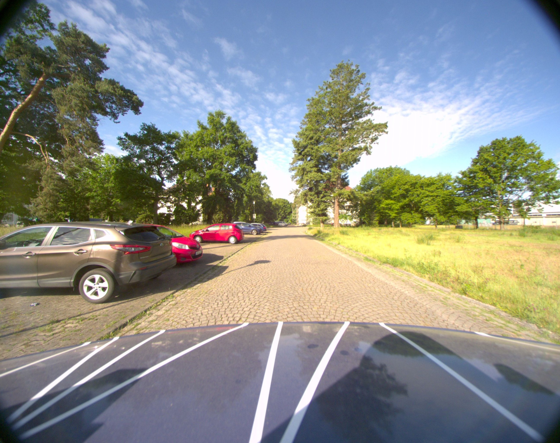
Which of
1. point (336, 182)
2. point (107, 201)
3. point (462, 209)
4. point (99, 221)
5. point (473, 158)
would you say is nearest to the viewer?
point (462, 209)

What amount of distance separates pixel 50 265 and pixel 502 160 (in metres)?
35.2

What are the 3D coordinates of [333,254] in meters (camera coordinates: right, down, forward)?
(2.63, 1.56, 9.82)

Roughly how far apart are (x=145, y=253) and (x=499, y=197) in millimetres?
35573

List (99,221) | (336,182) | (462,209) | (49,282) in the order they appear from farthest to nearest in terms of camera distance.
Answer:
(99,221) → (336,182) → (462,209) → (49,282)

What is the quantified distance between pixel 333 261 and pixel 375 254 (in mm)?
2324

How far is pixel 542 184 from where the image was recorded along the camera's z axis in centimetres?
2032

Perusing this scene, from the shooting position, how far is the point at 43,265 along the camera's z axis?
368 cm

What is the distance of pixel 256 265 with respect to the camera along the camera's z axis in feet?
24.3

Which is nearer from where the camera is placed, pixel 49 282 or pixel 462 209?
pixel 49 282

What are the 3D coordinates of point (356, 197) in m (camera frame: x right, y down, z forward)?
(11.95, -4.10, 31.18)

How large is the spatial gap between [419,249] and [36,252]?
13617 mm

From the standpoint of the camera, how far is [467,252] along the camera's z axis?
1023cm

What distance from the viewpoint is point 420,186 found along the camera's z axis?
36.4 m

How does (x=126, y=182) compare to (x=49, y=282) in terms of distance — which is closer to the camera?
(x=49, y=282)

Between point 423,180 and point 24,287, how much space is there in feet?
145

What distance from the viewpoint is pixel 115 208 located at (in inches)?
1753

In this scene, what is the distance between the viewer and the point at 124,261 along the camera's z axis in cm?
383

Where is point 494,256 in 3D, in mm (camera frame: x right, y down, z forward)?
(9532, 1449, 8793)

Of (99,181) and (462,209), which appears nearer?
(462,209)

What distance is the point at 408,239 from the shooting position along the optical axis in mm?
16423

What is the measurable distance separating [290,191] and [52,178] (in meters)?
32.6

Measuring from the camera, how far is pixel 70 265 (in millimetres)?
3631
